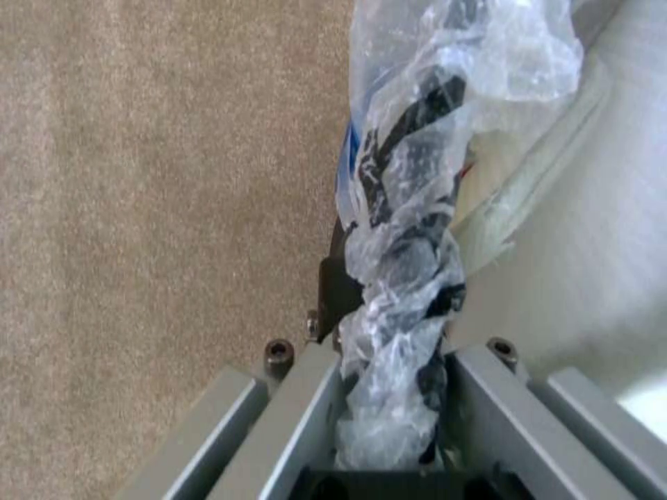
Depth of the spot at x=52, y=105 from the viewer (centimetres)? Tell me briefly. The spot at x=52, y=105 is at a depth of 29.0 centimetres.
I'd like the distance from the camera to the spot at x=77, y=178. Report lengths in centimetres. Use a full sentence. From the viewpoint of this photo, the spot at x=77, y=178 is 28.8 centimetres away.
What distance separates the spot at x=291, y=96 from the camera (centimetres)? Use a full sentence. The image puts the spot at x=291, y=96 at a depth of 32.3 centimetres.
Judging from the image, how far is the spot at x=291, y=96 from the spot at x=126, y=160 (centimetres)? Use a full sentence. The 3D distance between the spot at x=291, y=96 and the spot at x=126, y=160 comes to 15.4 centimetres.
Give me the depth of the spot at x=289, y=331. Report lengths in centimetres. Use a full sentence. Looking through the camera, the spot at x=289, y=331 is about 30.6 centimetres away.
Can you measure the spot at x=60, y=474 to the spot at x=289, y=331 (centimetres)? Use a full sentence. The 3D distance between the spot at x=60, y=474 and the spot at x=289, y=331 comes to 20.3 centimetres.
